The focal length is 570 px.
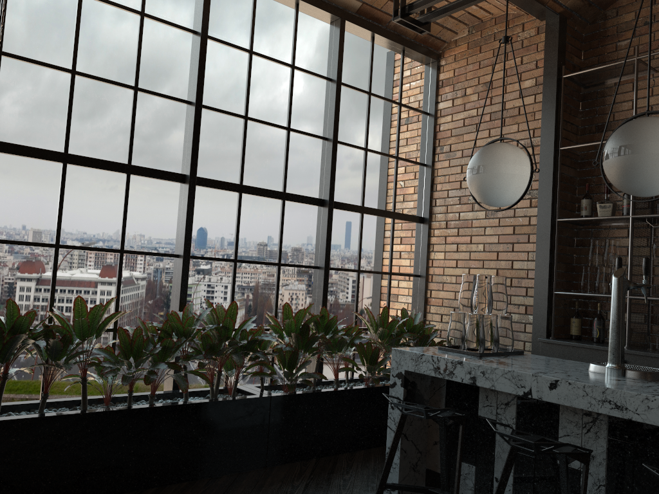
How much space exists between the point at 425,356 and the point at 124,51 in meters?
2.70

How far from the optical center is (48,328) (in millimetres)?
2923

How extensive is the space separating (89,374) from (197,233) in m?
1.15

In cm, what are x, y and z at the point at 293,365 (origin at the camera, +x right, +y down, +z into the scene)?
(-25, 81, 390)

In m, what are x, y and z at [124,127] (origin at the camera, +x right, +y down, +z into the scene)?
(-1.33, -0.78, 3.71)

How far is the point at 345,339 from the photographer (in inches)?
163

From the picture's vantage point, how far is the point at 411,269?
5.40 m

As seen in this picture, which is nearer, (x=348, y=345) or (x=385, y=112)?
(x=348, y=345)

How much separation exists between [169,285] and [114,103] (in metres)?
1.24

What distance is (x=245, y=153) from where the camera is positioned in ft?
14.0

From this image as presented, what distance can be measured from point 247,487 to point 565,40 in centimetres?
411

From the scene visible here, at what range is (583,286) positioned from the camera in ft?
14.4

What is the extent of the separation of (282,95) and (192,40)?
0.80 m

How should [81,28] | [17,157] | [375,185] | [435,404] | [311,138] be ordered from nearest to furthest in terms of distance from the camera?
[435,404] < [17,157] < [81,28] < [311,138] < [375,185]

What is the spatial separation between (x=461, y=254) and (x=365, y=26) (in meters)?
2.17

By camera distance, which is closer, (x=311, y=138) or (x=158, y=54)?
(x=158, y=54)

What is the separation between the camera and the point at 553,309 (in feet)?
14.6

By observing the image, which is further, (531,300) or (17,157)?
(531,300)

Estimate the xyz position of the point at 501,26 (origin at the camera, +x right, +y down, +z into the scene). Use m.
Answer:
(1.51, -1.94, 5.01)

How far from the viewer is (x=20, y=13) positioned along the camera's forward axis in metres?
3.33

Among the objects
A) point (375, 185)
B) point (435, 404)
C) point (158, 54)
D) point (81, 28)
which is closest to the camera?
point (435, 404)

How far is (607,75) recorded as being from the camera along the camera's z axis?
15.2 feet

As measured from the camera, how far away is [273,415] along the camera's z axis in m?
3.72
